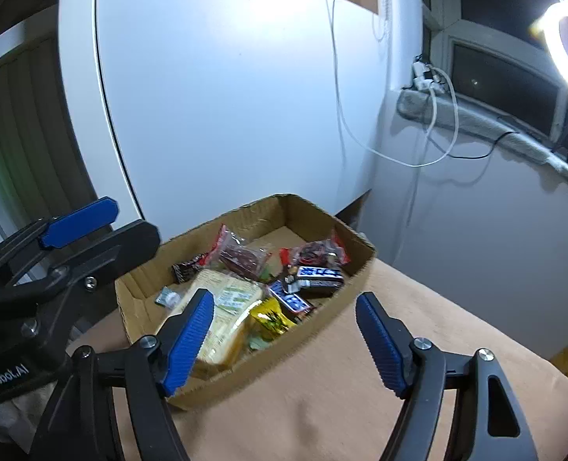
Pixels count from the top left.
Find the distance between pixel (x=315, y=299) and the camera. Use centimeters. roughly 26.6 centimetres
Could you estimate how far pixel (x=371, y=283) is from the camera? Use centimeters. roughly 28.7 centimetres
I need the actual distance from pixel (x=361, y=43) to pixel (x=315, y=299), not the on-screen one. Use centimeters. roughly 49.8 centimetres
In three-dimensional space, how far apart are pixel (x=118, y=333) and pixel (x=324, y=432)? Use centimeters. roughly 25.9 centimetres
Compare the depth of pixel (x=361, y=43) and pixel (x=186, y=199). Which is farther? pixel (x=361, y=43)
Say how far pixel (x=186, y=199) is from pixel (x=343, y=412). Use centimeters. roughly 30.1 centimetres
If you measured from the camera, would pixel (x=343, y=412) or pixel (x=118, y=333) be closer? pixel (x=343, y=412)
please estimate depth for pixel (x=324, y=432)
Use centimeters. roughly 15.6 centimetres
